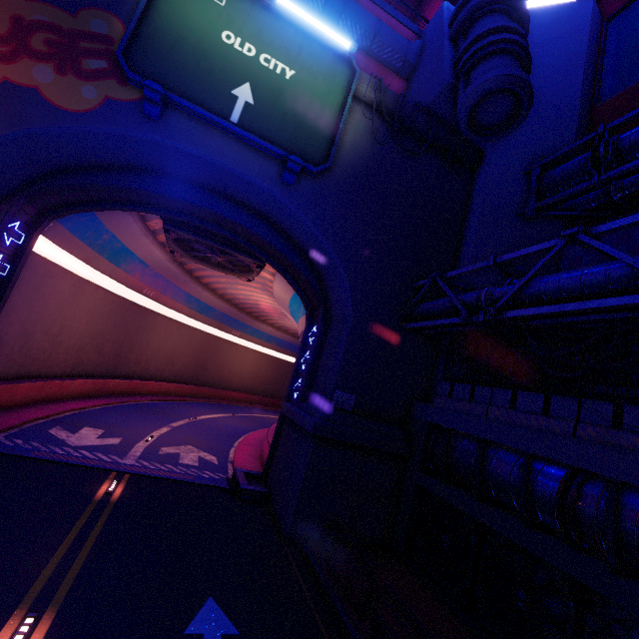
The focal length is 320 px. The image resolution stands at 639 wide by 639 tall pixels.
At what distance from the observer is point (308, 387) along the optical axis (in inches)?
584

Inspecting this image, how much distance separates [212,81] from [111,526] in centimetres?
1461

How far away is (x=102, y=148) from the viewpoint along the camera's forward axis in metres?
11.4

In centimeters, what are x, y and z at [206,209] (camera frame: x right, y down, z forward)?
(-497, -483, 1400)

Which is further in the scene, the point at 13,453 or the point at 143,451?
the point at 143,451

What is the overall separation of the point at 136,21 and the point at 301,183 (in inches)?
282

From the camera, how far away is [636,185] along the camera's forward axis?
445 inches

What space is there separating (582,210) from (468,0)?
36.0 ft

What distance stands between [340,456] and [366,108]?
48.7 feet

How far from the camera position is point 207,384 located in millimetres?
40031

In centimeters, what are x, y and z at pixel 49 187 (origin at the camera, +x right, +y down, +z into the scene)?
(-1012, -496, 1197)

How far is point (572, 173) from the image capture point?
42.4 ft

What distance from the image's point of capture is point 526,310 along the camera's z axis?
8711 mm

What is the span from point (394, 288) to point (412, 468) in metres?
7.35

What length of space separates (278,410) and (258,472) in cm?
3333

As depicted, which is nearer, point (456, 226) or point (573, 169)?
point (573, 169)

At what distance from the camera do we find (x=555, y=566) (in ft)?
24.1

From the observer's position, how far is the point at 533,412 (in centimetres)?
904

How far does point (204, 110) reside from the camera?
10.9m

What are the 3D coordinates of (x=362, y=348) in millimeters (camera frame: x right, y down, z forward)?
(1789, 1214, 13164)

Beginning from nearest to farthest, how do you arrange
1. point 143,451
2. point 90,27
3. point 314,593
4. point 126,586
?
1. point 126,586
2. point 314,593
3. point 90,27
4. point 143,451

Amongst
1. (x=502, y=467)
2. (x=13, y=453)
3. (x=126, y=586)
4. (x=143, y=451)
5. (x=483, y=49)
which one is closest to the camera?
(x=126, y=586)

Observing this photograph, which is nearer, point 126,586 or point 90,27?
point 126,586
